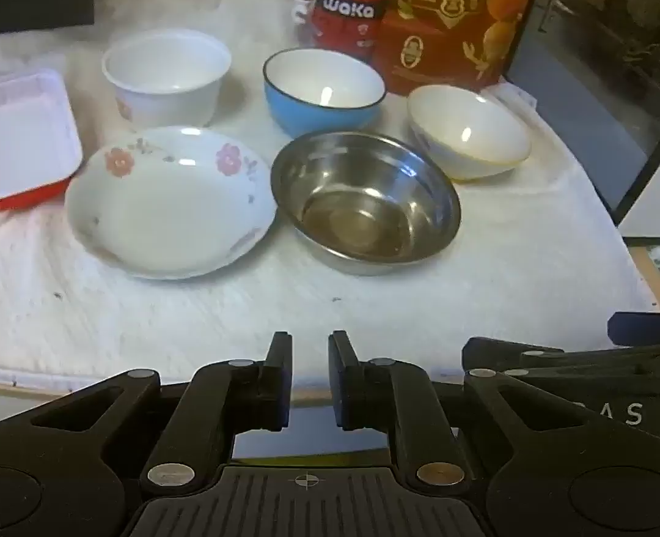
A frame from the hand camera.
The nearer to the camera, of point (x=459, y=25) and point (x=641, y=295), is point (x=641, y=295).
The nearer to the camera, of point (x=362, y=370) and point (x=612, y=122), is point (x=362, y=370).
The nearer to the camera, of point (x=517, y=441) and point (x=493, y=285), is point (x=517, y=441).
